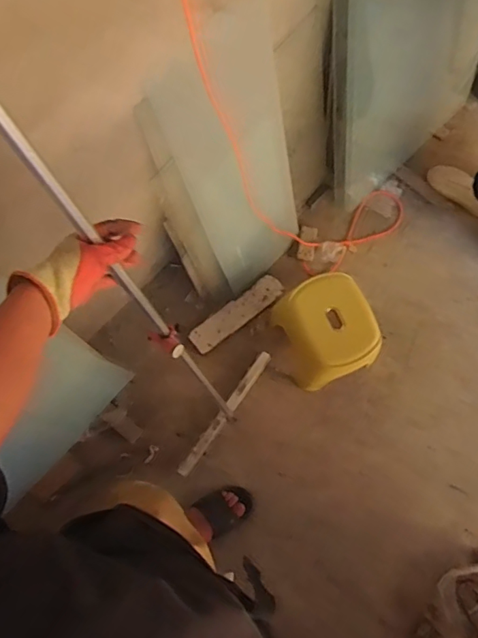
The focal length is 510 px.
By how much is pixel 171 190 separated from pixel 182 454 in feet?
2.602

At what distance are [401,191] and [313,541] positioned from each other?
1.155 metres

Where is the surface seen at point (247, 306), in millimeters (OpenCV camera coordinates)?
(27, -40, 1629)

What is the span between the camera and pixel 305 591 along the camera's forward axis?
1.471 metres

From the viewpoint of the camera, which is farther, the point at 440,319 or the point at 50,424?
the point at 440,319

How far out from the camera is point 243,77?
1085 mm

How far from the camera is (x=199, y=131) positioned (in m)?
1.054

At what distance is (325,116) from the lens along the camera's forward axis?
149.7cm

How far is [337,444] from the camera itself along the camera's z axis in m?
1.570

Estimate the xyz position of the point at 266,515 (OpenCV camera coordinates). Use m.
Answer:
(0.083, 0.588, 1.529)

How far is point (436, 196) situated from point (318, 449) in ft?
3.009

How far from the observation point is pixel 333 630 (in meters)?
1.446

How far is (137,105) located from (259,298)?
819 mm

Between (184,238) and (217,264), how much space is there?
0.616 feet

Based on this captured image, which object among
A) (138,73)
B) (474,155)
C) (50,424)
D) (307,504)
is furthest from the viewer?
(474,155)

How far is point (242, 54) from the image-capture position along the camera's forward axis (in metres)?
1.044

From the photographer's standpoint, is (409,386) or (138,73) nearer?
(138,73)

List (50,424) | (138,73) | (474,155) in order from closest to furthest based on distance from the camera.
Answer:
(138,73) → (50,424) → (474,155)

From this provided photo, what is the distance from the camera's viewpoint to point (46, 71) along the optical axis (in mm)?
732

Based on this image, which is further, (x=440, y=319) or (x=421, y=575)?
(x=440, y=319)

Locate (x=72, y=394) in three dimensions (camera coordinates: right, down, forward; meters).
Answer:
(-0.430, 0.194, 1.319)

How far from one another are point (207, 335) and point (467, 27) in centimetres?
139.8

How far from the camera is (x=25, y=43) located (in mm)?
667
